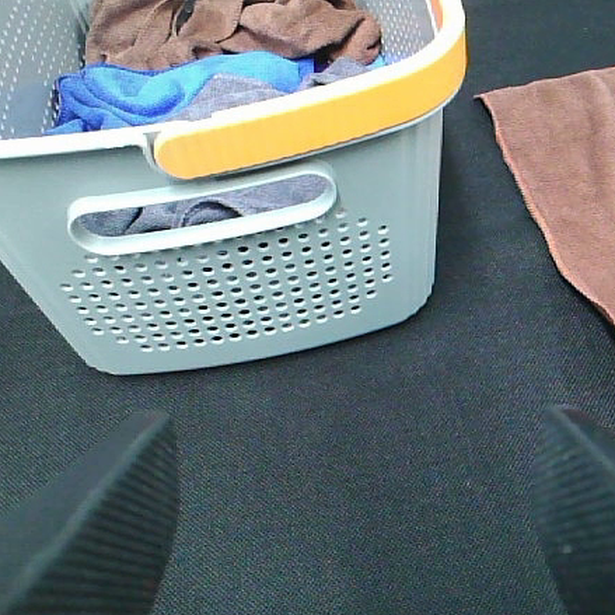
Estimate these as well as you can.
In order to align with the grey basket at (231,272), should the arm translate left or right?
left
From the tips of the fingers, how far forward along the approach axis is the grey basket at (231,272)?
about 23.2 centimeters
